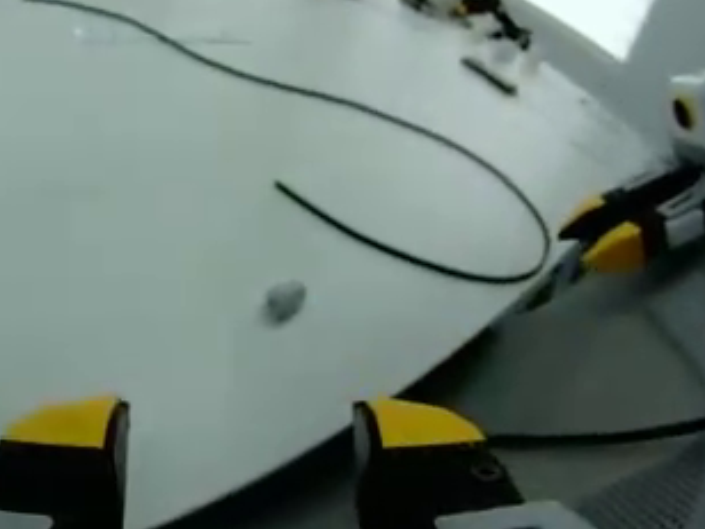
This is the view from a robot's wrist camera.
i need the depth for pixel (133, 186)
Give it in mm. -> About 385 mm
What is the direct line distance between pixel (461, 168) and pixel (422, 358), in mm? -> About 369 mm
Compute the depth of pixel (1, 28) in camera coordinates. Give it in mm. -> About 465 mm
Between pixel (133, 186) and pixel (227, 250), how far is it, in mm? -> About 104 mm
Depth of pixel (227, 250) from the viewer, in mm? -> About 382 mm
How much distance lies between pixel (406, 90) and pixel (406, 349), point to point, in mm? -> About 576 mm
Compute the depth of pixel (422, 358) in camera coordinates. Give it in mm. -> About 392 mm
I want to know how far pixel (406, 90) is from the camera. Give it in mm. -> About 827 mm
